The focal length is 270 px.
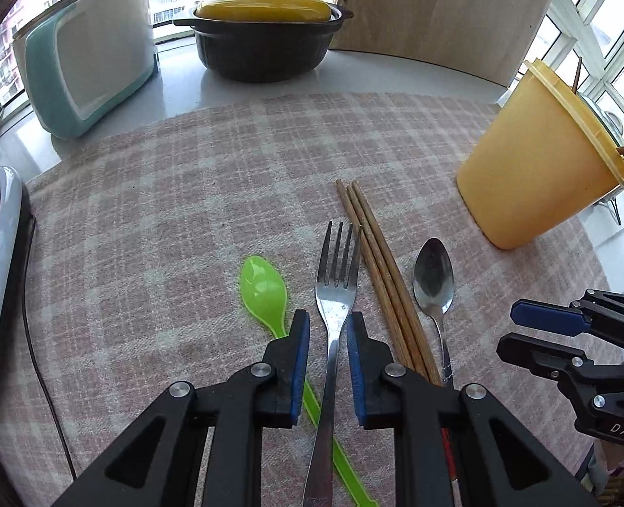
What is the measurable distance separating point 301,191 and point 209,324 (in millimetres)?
105

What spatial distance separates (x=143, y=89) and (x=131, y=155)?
117 millimetres

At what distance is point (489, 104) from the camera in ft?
1.116

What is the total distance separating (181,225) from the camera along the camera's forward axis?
0.155m

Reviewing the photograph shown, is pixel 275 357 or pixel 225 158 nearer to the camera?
pixel 275 357

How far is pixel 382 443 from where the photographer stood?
0.121 m

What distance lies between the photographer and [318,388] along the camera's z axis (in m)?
0.131

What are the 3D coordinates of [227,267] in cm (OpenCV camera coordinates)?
(-4.9, 0.8, 15.0)

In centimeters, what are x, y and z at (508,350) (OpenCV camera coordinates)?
(10.5, 5.3, 10.8)

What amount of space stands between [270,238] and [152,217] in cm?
8.2

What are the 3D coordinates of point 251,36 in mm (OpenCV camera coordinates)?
(-55, -187, 168)

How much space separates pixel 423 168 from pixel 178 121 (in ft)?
0.733

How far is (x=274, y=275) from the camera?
0.482ft

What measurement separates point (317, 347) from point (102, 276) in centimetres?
14.2

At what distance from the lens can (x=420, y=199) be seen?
0.199m

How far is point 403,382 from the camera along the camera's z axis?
71 millimetres

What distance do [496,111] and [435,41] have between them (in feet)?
0.547

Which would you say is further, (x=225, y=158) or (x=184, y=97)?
(x=184, y=97)

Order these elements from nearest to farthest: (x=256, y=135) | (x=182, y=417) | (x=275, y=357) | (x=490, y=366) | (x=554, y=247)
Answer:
(x=182, y=417), (x=275, y=357), (x=490, y=366), (x=256, y=135), (x=554, y=247)

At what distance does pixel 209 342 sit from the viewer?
130mm

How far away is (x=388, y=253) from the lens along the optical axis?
16.8cm

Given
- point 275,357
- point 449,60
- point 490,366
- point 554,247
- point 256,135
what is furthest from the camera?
point 449,60
